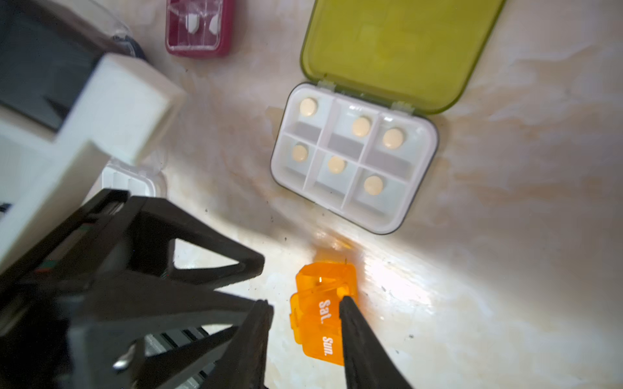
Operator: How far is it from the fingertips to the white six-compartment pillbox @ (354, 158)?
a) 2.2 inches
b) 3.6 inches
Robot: b)
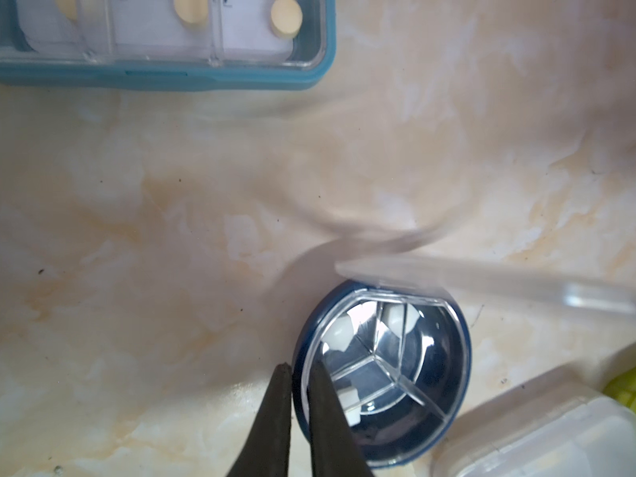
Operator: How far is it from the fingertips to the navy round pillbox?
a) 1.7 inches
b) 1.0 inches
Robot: a)
